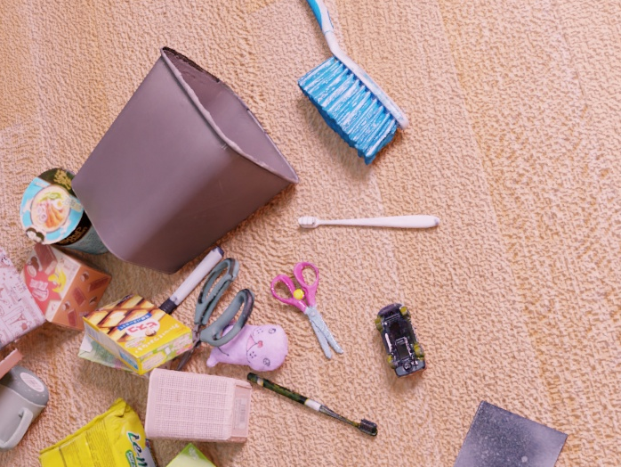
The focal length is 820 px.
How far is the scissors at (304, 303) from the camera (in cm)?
102.9
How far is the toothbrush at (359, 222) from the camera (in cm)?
101.5
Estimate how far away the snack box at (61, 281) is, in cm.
118.5
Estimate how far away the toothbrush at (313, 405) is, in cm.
101.0
